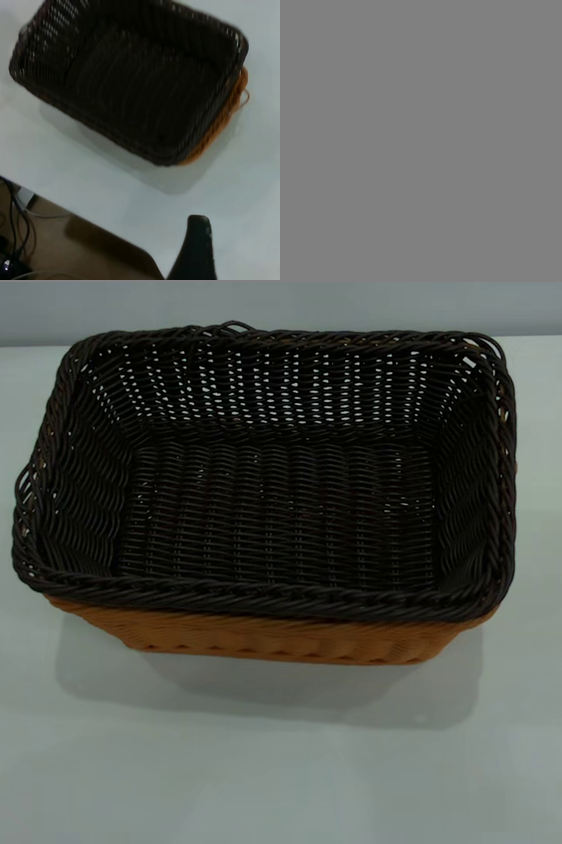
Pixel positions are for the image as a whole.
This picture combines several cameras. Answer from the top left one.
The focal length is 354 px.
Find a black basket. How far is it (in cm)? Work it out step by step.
Pixel: (132, 76)
Edge pixels: (33, 17), (233, 114)
Apparent span = √((233 - 33)² + (114 - 17)²) = 222 px
True span ≈ 32.6 cm
Depth = focal length × true span / apparent span = 354 × 32.6 / 222 = 52.0 cm
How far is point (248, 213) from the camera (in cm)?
52.4
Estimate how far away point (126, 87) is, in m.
0.56
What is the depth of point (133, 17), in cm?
55.1
